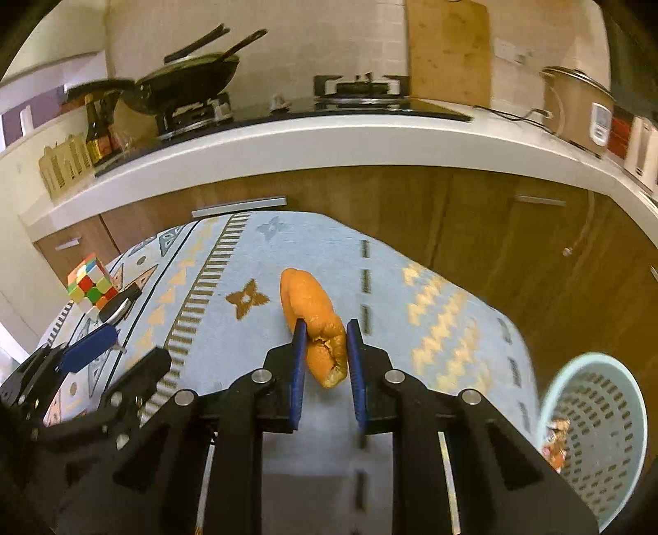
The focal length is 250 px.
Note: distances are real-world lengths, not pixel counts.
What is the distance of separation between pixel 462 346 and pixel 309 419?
119 millimetres

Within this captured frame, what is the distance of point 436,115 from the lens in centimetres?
30.7

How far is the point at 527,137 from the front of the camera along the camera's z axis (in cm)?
29.2

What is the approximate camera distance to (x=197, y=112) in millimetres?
458

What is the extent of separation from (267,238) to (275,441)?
0.206 meters

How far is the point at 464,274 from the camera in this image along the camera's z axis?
0.435 meters

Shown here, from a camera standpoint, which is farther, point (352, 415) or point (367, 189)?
point (367, 189)

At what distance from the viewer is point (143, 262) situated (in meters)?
0.278

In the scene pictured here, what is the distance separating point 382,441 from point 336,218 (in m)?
0.290

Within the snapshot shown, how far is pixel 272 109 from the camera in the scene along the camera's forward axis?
0.340m

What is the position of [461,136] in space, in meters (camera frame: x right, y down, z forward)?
(0.165, -0.162, 0.251)

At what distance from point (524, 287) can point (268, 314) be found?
58.3cm

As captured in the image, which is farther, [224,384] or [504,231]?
[504,231]

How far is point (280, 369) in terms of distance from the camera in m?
0.084

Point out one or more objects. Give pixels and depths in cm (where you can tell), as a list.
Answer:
- peel (313,325): 11.8 cm
- basket (592,436)
- desk (452,321): 17.8 cm

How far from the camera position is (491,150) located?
0.257 m

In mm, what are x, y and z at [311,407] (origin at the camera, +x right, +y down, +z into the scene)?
(-11, 88, 143)

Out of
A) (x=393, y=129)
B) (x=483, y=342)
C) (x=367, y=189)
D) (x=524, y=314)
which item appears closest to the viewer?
(x=483, y=342)
